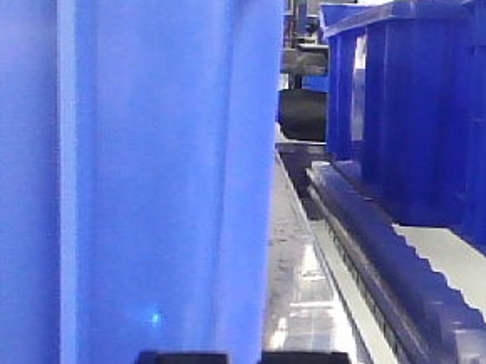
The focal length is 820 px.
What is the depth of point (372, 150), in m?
0.75
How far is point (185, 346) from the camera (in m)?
0.19
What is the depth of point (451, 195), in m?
0.62
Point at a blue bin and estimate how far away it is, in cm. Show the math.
Location: (406, 121)
Edge pixels: (396, 2), (396, 220)
Size in the image = 220 - 2 = 218 px
True size ~ 17.4 cm
Depth = focal length * true size / size in the image = 820 * 17.4 / 218 = 65.4 cm
